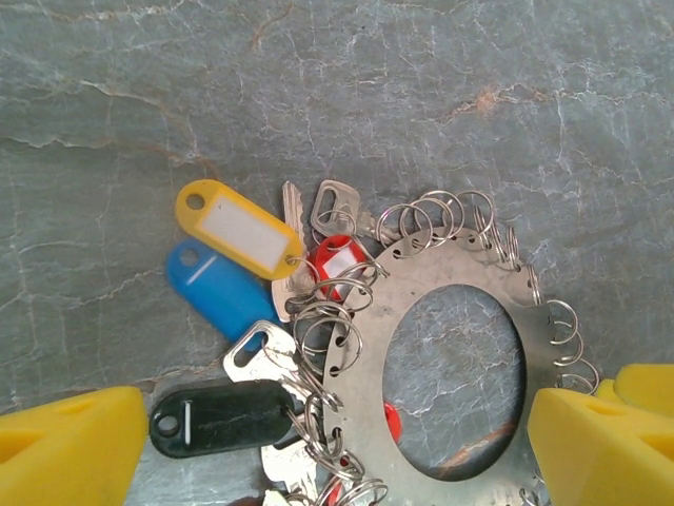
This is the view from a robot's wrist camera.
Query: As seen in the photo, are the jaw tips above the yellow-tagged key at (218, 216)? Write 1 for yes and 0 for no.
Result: 0.
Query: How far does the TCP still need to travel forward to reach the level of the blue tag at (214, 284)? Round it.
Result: 5 cm.
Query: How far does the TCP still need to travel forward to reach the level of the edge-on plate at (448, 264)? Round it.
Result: 10 cm.
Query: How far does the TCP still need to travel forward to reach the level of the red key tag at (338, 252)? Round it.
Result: 8 cm.
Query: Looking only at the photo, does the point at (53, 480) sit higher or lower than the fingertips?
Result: Lower.
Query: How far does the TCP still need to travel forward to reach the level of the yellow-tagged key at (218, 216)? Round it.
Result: 7 cm.
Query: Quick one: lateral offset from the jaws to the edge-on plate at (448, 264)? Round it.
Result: 5 cm right.
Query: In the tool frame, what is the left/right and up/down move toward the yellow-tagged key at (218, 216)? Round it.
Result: 4 cm left / 2 cm up.
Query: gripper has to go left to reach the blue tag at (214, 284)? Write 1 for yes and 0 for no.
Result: 1
